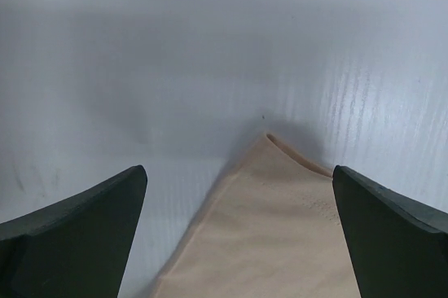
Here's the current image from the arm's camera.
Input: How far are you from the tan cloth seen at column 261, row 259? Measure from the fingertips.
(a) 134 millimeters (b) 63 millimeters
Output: b
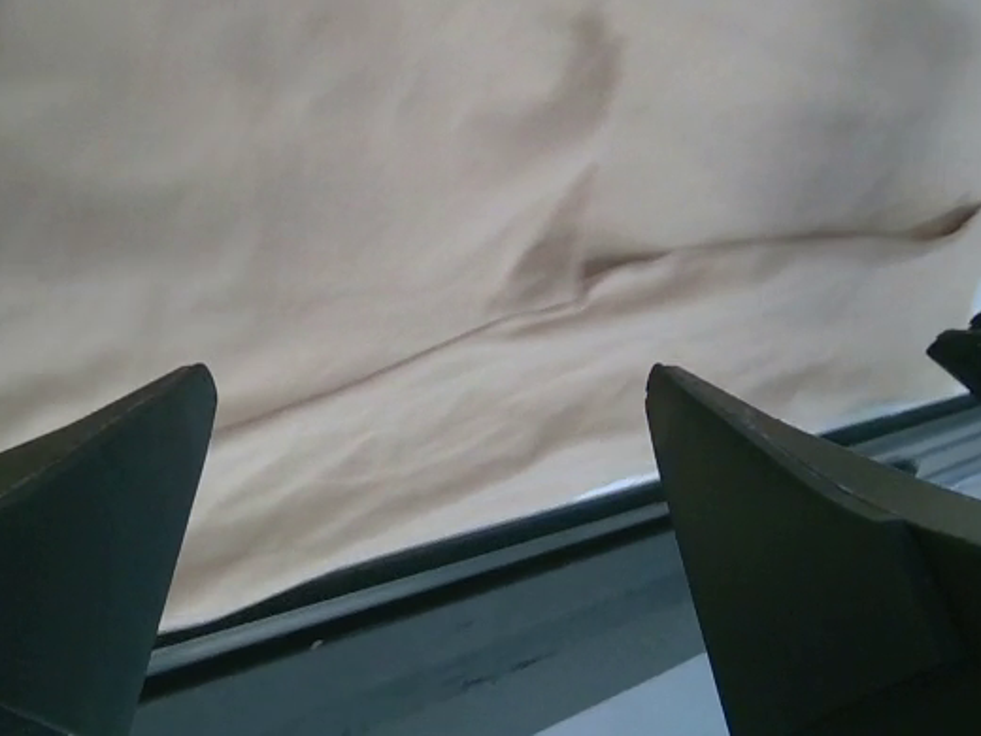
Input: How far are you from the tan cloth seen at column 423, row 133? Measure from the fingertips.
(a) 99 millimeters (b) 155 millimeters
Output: a
